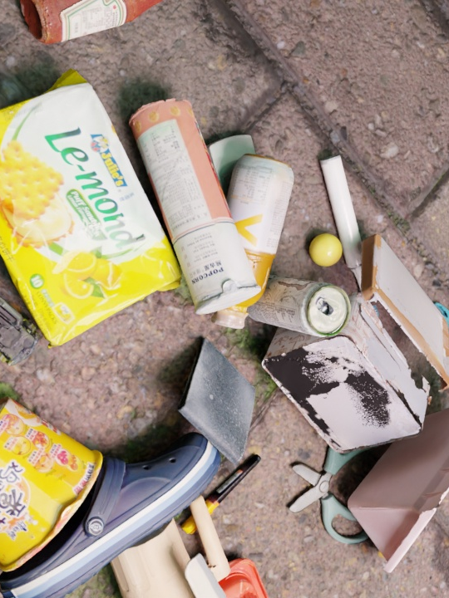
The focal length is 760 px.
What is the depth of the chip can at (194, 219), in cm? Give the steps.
Opposite edges: (155, 101), (229, 306)
True size across the line of sight ≈ 22.5 cm
Size in the image = √((229 − 155)² + (306 − 101)²) = 218 px
Depth = focal length × true size / size in the image = 760 × 22.5 / 218 = 78.4 cm
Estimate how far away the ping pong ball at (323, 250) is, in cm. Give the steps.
Opposite edges: (308, 250), (342, 250)
True size across the line of sight ≈ 4.2 cm
Size in the image = 342 − 308 = 34 px
Depth = focal length × true size / size in the image = 760 × 4.2 / 34 = 93.9 cm
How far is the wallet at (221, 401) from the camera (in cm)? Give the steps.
Opposite edges: (204, 339), (238, 464)
True size across the line of sight ≈ 14.6 cm
Size in the image = √((238 − 204)² + (464 − 339)²) = 130 px
Depth = focal length × true size / size in the image = 760 × 14.6 / 130 = 85.4 cm
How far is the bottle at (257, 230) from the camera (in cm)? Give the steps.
Opposite edges: (266, 156), (224, 326)
True size across the line of sight ≈ 19.3 cm
Size in the image = √((266 − 224)² + (326 − 156)²) = 175 px
Depth = focal length × true size / size in the image = 760 × 19.3 / 175 = 83.8 cm
